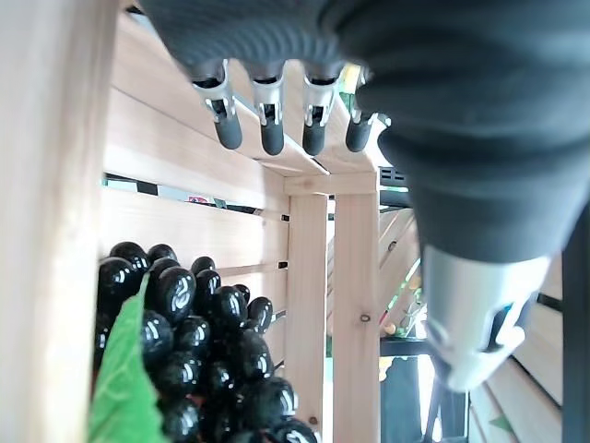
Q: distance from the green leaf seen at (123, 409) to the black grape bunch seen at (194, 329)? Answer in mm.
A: 75
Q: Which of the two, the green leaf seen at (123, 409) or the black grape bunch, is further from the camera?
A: black grape bunch
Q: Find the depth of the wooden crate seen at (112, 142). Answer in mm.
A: 181
